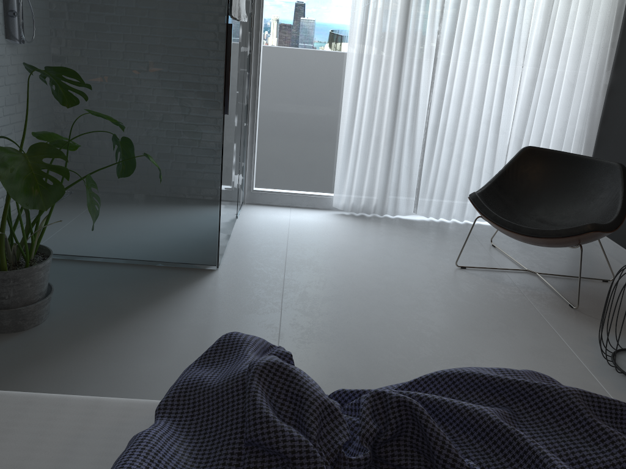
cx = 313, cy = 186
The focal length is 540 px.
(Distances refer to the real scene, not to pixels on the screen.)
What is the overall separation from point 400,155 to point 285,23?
1.23 meters

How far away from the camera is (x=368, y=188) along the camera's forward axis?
396 centimetres

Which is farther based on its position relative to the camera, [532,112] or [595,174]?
[532,112]

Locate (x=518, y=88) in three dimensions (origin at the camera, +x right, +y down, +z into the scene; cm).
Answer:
(143, -68, 377)

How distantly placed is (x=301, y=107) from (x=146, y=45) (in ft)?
4.99

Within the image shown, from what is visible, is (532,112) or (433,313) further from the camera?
(532,112)

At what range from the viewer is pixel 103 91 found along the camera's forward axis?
2.64 metres

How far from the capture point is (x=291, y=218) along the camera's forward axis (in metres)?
3.81

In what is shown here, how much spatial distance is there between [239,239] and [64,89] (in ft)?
4.72

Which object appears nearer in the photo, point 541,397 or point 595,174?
point 541,397

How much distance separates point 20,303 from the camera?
84.5 inches

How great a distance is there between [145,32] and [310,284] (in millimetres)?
1491

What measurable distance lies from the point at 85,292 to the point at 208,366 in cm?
167

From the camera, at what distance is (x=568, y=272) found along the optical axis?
3.25m

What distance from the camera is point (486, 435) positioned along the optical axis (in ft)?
3.03

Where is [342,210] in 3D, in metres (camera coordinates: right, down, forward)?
(0.22, 0.19, 4.07)

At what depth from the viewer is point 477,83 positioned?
3.80 meters

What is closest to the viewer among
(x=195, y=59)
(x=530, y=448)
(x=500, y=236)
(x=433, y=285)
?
(x=530, y=448)

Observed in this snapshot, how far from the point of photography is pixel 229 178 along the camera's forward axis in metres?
3.09

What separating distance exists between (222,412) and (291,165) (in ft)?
10.3

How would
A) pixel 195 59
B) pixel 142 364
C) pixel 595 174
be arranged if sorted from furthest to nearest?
pixel 595 174
pixel 195 59
pixel 142 364

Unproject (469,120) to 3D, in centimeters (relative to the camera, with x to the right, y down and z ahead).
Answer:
(112, -47, 386)

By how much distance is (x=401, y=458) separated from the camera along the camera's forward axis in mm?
910
